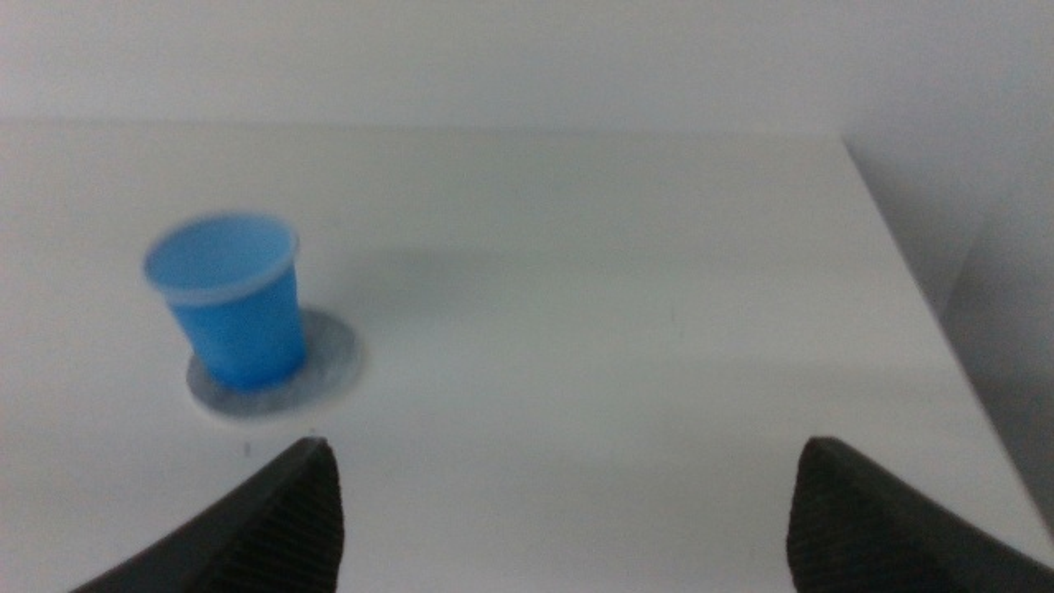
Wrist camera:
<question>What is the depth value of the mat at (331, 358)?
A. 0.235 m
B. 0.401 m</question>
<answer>B</answer>
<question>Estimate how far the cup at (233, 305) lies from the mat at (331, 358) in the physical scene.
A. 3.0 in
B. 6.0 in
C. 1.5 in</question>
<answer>A</answer>
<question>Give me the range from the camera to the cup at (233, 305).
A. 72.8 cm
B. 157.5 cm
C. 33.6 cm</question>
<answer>C</answer>
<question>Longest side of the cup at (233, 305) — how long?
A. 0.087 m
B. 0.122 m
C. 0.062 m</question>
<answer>A</answer>
